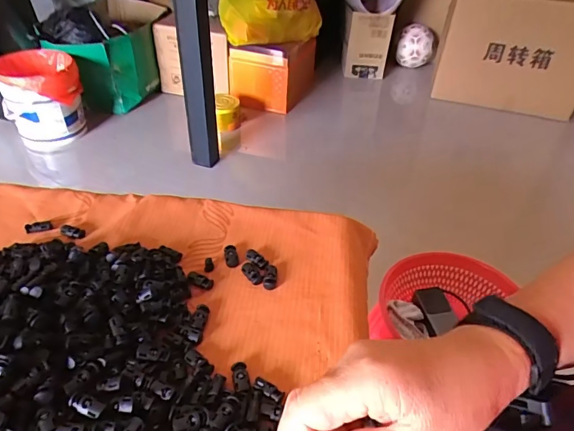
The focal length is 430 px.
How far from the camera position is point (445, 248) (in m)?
2.117

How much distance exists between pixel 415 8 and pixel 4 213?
2584mm

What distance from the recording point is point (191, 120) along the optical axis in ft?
4.725

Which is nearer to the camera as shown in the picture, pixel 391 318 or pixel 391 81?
pixel 391 318

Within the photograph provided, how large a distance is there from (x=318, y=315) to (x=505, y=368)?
203 millimetres

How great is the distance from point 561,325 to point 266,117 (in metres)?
1.604

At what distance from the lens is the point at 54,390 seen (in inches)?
12.64

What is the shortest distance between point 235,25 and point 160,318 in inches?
54.35

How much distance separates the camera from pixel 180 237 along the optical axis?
1.690 feet

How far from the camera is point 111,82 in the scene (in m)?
1.650

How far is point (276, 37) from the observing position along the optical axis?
1.677 m

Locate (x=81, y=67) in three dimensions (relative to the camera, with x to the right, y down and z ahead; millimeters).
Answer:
(-744, -537, 1581)

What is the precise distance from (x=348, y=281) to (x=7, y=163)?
1.597 metres

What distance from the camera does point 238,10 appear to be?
1534mm

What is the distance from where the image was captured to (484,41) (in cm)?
197.4

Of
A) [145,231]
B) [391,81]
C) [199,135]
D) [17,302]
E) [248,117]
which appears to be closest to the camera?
[17,302]

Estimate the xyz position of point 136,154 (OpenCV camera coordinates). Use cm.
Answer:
(-62.1, -25.3, 179.8)

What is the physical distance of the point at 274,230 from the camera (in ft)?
1.718

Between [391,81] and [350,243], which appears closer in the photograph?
[350,243]

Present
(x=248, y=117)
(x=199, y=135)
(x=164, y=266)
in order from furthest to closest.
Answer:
(x=248, y=117) > (x=199, y=135) > (x=164, y=266)

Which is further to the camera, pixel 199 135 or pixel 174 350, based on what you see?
pixel 199 135

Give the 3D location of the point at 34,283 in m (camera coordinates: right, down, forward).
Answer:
(-0.224, 0.060, 0.384)

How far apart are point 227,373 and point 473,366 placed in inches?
8.23
